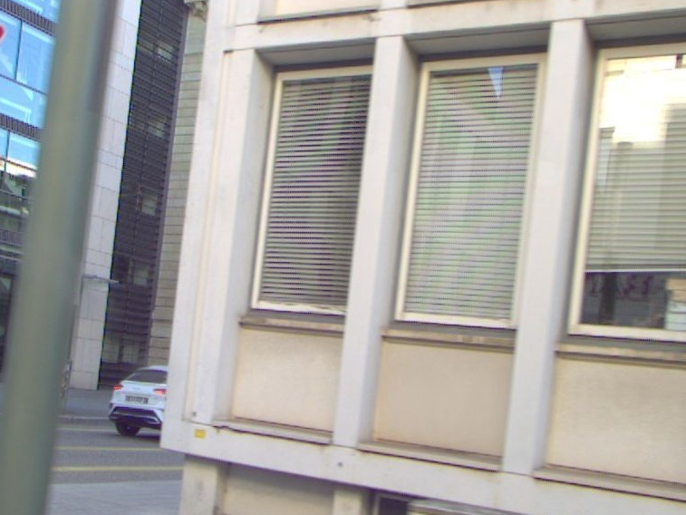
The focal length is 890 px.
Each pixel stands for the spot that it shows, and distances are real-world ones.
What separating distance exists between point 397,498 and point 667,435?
1.96 metres

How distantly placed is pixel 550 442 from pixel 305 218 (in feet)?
9.21

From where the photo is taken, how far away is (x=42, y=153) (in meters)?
2.55

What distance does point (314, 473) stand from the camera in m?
6.71

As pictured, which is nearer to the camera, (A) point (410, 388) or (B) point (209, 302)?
(A) point (410, 388)

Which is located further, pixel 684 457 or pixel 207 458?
pixel 207 458

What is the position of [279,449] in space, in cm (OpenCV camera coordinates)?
(-50, 144, 689)

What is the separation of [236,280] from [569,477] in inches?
119

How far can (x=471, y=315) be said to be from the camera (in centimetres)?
677

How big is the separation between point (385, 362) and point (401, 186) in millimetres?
1296

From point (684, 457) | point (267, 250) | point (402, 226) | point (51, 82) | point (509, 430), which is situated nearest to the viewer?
point (51, 82)

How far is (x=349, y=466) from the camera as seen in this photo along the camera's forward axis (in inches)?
260

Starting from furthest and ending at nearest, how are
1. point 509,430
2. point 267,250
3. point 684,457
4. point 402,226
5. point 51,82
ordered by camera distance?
1. point 267,250
2. point 402,226
3. point 509,430
4. point 684,457
5. point 51,82

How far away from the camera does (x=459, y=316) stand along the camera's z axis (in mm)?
6755

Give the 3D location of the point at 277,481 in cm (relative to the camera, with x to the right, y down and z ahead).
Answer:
(-54, 177, 718)

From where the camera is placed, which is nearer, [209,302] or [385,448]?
[385,448]

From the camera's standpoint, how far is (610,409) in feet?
20.3

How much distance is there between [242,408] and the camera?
7369 mm

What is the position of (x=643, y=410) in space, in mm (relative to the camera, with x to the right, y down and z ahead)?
(1991, 990, 6076)

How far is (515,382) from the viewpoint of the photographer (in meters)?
6.38

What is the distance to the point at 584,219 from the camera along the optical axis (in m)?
6.48

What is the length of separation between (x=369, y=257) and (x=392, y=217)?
0.36m

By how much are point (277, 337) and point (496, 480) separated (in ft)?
7.05
